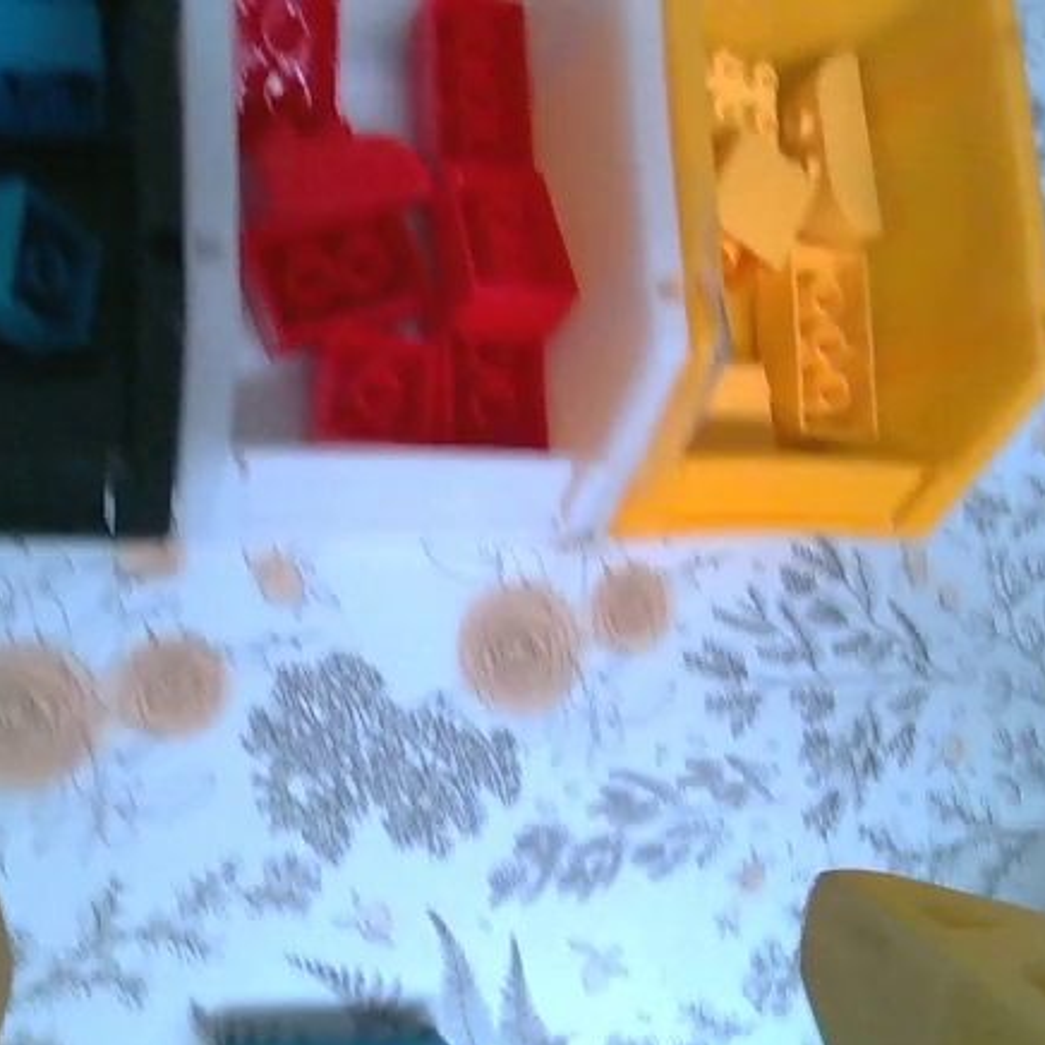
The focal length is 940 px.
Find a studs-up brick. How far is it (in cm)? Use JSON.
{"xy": [470, 94], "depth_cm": 28.3}
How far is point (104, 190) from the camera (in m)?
0.264
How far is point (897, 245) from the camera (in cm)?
30.4
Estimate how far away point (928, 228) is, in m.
0.294
